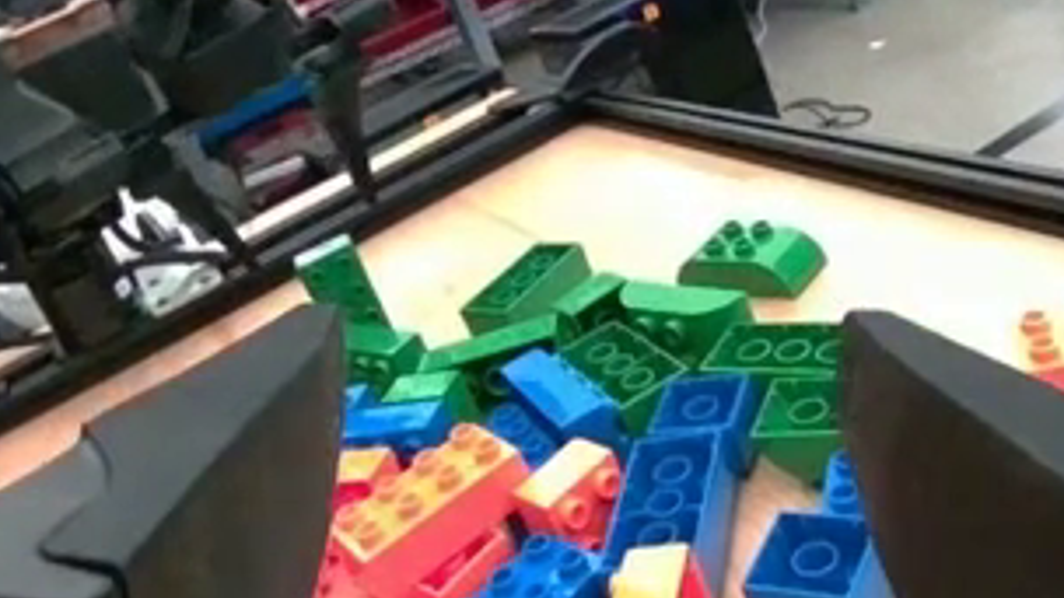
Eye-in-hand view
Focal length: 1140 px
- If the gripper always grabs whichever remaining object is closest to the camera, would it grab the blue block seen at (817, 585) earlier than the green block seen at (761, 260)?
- yes
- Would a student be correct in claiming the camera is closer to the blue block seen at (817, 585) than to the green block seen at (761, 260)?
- yes
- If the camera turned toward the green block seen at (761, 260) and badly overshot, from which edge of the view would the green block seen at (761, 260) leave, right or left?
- left
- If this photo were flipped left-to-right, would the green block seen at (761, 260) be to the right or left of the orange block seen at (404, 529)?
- left
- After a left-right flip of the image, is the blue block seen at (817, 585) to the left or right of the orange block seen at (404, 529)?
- left
